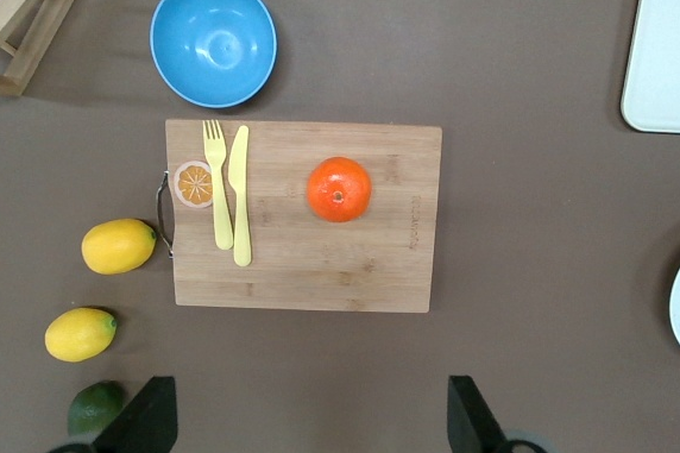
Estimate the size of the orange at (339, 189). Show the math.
Actual size ≈ 7.3 cm
Edge pixels: (339, 157), (339, 221)
Apparent size = 221 - 157 = 64 px
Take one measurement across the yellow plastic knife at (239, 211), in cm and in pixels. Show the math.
Actual size ≈ 16.5 cm
Edge pixels: (237, 132), (241, 265)
Apparent size = √((241 - 237)² + (265 - 132)²) = 133 px
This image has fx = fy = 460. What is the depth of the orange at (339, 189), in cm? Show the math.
Distance from the camera = focal length · actual size / apparent size = 460 · 7.3 / 64 = 52.5 cm
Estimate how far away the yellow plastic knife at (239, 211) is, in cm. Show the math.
Distance from the camera = focal length · actual size / apparent size = 460 · 16.5 / 133 = 57.1 cm
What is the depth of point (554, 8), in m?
0.53
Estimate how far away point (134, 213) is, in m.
0.58
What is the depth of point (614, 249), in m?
0.59
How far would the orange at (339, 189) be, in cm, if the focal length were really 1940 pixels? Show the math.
Distance from the camera = focal length · actual size / apparent size = 1940 · 7.3 / 64 = 221.3 cm
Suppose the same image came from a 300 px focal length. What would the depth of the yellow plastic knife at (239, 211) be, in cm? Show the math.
Distance from the camera = focal length · actual size / apparent size = 300 · 16.5 / 133 = 37.2 cm
